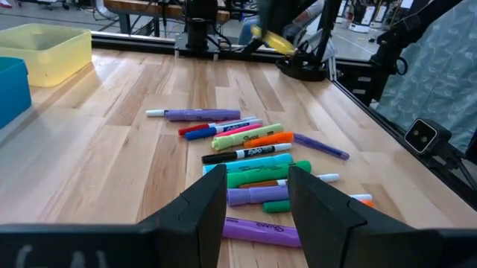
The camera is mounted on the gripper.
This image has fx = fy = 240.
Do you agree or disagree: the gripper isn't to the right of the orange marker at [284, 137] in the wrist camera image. agree
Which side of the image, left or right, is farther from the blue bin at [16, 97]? right
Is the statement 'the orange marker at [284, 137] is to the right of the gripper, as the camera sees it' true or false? true
